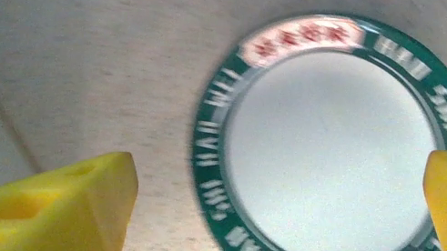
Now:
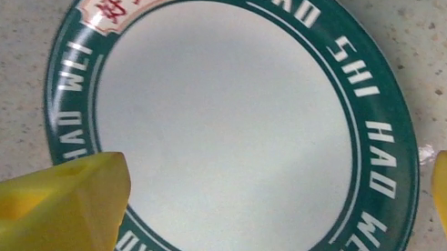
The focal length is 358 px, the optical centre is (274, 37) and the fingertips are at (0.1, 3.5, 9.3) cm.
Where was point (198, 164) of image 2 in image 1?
[309, 174]
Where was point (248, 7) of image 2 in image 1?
[373, 61]
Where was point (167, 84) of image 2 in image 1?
[297, 110]
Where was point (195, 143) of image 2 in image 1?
[309, 157]
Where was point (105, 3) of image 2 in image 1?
[262, 44]
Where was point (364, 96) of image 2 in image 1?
out of view
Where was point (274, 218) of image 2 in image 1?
[363, 225]
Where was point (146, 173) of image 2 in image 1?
[262, 178]
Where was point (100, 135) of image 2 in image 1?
[230, 145]
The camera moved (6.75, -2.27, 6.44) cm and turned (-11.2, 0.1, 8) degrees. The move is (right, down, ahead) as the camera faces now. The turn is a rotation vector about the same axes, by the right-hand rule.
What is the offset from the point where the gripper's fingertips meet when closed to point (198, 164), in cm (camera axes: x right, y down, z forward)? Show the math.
Match in image 1: (309, 174)
Lens distortion: small
Without the rotation = (309, 174) rotated by (11.2, -0.1, -8) degrees = (320, 93)
Parallax in x = 320 - 198 = 122 px
Pixels from centre = 320 - 274 = 46 px
Depth = (focal length * move right - pixels from centre * move ahead) / parallax = (358 * 6.75 - 46 * 6.44) / 122 = (2416.5 - 296.24) / 122 = 2120.26 / 122 = 17.4 cm
Right of the camera = (x - centre x) * depth / focal length = (198 - 274) * 17.4 / 358 = -3.7 cm
Down from the camera = (y - centre y) * depth / focal length = (164 - 37) * 17.4 / 358 = 6.2 cm
Offset = (right, down, depth) - fingertips = (-3.7, 6.2, 17.4) - (0.1, 3.5, 9.3) = (-3.8, 2.7, 8.1) cm
Between the fingers? no
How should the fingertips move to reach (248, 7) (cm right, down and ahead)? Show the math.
Match in image 1: (373, 61)
Lens distortion: small
Without the rotation = (373, 61) rotated by (11.2, -0.1, -8) degrees = (371, -23)
Parallax in x = 371 - 248 = 123 px
Pixels from centre = 371 - 274 = 97 px
Depth = (focal length * move right - pixels from centre * move ahead) / parallax = (358 * 6.75 - 97 * 6.44) / 123 = (2416.5 - 624.68) / 123 = 1791.82 / 123 = 14.6 cm
Right of the camera = (x - centre x) * depth / focal length = (248 - 274) * 14.6 / 358 = -1.1 cm
Down from the camera = (y - centre y) * depth / focal length = (7 - 37) * 14.6 / 358 = -1.2 cm
Offset = (right, down, depth) - fingertips = (-1.1, -1.2, 14.6) - (0.1, 3.5, 9.3) = (-1.2, -4.7, 5.3) cm
Between the fingers? no
